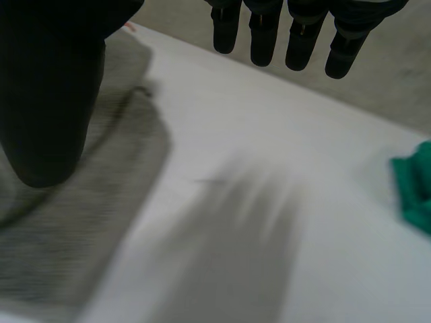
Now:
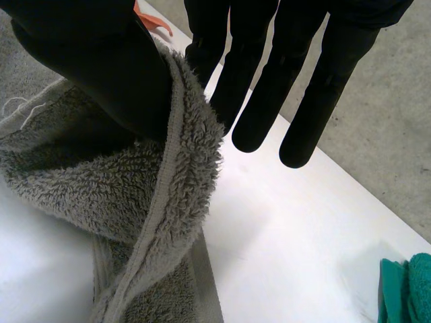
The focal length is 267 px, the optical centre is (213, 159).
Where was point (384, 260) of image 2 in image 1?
[393, 158]
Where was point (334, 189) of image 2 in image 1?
[331, 117]
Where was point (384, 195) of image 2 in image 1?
[380, 109]
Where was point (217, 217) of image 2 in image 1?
[233, 162]
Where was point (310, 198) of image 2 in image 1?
[311, 129]
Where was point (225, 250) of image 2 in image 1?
[249, 184]
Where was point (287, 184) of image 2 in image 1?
[286, 123]
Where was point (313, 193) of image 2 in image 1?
[312, 124]
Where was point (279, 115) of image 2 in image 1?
[260, 71]
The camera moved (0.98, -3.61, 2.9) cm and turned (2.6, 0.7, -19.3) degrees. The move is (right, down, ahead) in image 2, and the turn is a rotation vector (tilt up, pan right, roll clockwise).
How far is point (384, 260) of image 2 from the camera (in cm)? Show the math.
Match in image 1: (393, 158)
Lens distortion: small
Corrected for the turn = (393, 158) rotated by (-2.6, -0.7, 19.3) degrees = (378, 229)
Parallax in y = 229 − 260 = -31 px
Pixels from centre = 229 − 159 = 70 px
Depth = (focal length × move down − pixels from centre × move ahead) ÷ parallax = (267 × (-3.61) − 70 × 2.9) ÷ (-31) = (-963.87 − 203) ÷ (-31) = -1166.87 ÷ (-31) = 37.6 cm
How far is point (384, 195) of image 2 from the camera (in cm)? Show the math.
Match in image 1: (380, 109)
Lens distortion: small
Corrected for the turn = (380, 109) rotated by (-2.6, -0.7, 19.3) degrees = (380, 178)
Parallax in y = 178 − 195 = -17 px
Pixels from centre = 178 − 159 = 19 px
Depth = (focal length × move down − pixels from centre × move ahead) ÷ parallax = (267 × (-3.61) − 19 × 2.9) ÷ (-17) = (-963.87 − 55.1) ÷ (-17) = -1018.97 ÷ (-17) = 59.9 cm
